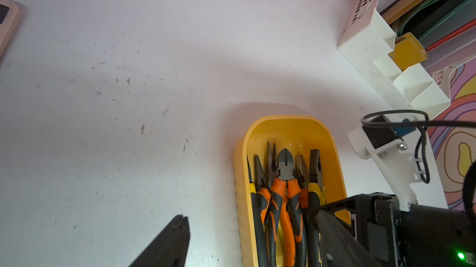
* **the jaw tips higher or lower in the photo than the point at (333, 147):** lower
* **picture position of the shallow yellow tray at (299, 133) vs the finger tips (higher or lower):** higher
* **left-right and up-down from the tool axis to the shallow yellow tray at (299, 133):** right: 83 mm and down: 82 mm
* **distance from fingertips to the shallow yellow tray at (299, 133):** 249 mm
